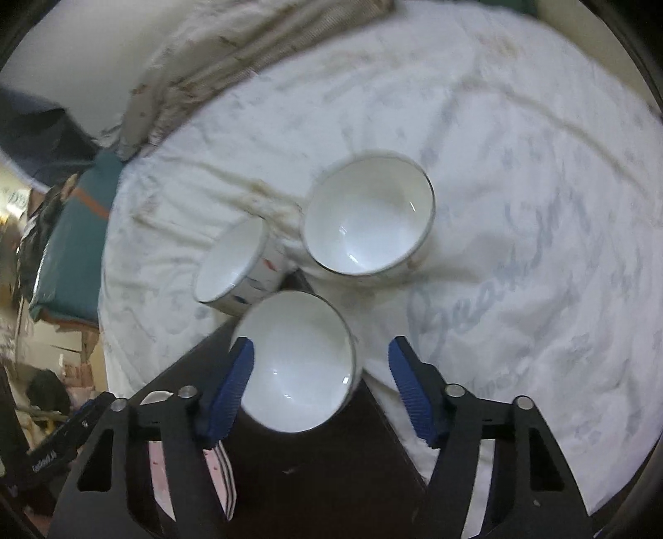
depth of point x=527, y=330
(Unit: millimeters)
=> Depth: 136 mm.
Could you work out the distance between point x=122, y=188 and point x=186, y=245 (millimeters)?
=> Looks like 707 mm.
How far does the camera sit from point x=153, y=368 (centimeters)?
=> I'd estimate 32.7 cm.
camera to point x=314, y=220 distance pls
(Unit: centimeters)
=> It's 21.8 cm away.
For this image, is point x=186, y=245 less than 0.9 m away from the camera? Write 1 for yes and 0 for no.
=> 1
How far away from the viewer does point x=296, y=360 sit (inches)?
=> Depth: 8.6 in.
